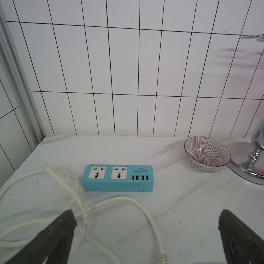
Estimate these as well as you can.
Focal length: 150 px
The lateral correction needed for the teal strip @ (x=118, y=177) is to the left.
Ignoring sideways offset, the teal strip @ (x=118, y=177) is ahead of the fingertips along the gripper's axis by 18.8 centimeters.
